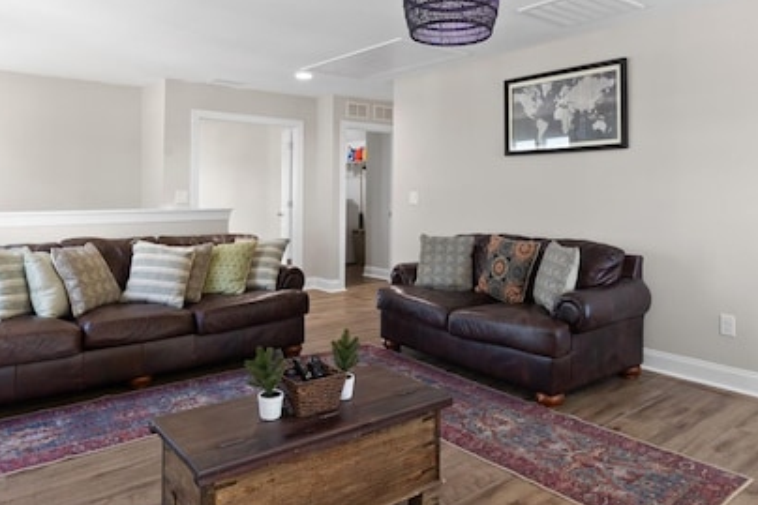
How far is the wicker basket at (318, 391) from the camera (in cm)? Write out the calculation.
Opposite edges: (283, 383), (344, 383)
Real size ≈ 20.1 cm
Apparent size = 344 − 283 = 61 px
Focal length ≈ 570 px
Depth = focal length × real size / apparent size = 570 × 20.1 / 61 = 187.8 cm
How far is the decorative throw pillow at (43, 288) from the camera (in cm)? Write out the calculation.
Opposite edges: (39, 250), (52, 318)
Real size ≈ 40.4 cm
Apparent size = √((52 − 39)² + (318 − 250)²) = 69 px
Depth = focal length × real size / apparent size = 570 × 40.4 / 69 = 333.7 cm
